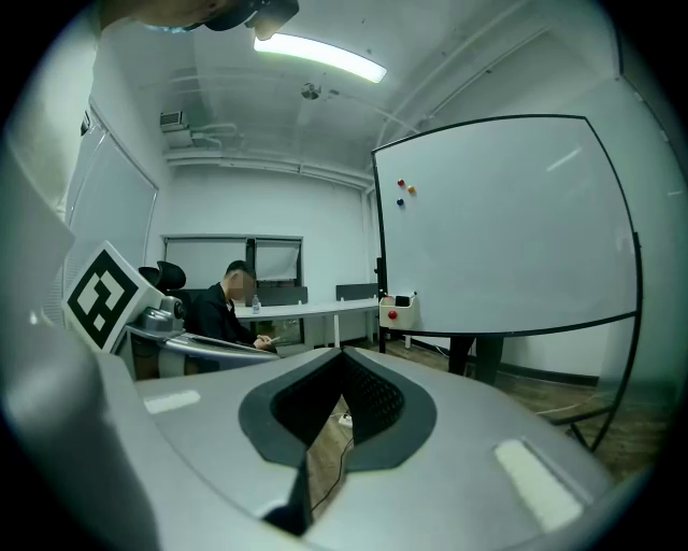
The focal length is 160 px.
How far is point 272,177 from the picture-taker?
2210mm

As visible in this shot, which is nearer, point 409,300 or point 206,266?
point 409,300

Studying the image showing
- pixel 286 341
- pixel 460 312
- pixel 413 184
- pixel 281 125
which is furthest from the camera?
pixel 286 341

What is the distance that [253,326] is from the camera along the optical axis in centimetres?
228.8

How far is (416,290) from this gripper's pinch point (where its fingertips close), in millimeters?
575

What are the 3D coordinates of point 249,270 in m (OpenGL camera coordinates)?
(-0.645, 0.001, -1.009)

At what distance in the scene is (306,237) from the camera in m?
2.45

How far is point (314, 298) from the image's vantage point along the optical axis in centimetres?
245.4

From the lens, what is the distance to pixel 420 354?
2004 mm

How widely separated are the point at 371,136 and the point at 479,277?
2916 millimetres

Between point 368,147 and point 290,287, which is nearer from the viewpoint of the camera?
point 290,287

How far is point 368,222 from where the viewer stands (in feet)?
9.36

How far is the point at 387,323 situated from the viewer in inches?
22.30

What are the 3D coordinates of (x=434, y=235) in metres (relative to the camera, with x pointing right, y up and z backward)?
(0.344, 0.137, -0.569)

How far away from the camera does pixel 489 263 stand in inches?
17.98

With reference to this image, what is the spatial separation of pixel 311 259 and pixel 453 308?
7.128ft

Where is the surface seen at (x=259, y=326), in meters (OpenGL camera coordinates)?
(-1.364, -0.892, -2.345)

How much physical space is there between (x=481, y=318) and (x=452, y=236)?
315 mm

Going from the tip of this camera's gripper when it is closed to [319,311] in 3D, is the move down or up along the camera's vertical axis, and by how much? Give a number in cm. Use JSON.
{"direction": "down", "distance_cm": 42.4}

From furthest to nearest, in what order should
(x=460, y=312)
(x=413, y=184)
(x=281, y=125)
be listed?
(x=281, y=125) → (x=413, y=184) → (x=460, y=312)

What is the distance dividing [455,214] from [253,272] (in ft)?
3.86

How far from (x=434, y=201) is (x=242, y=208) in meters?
2.46

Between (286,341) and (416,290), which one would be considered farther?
(286,341)

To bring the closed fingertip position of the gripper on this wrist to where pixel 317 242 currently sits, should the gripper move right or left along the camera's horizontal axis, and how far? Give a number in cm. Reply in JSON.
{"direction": "left", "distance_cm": 42.5}

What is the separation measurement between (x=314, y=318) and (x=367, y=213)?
2021 mm

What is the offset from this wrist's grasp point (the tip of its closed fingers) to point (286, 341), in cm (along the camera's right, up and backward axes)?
(-97.3, -113.3, -239.7)

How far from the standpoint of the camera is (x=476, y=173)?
46.9 centimetres
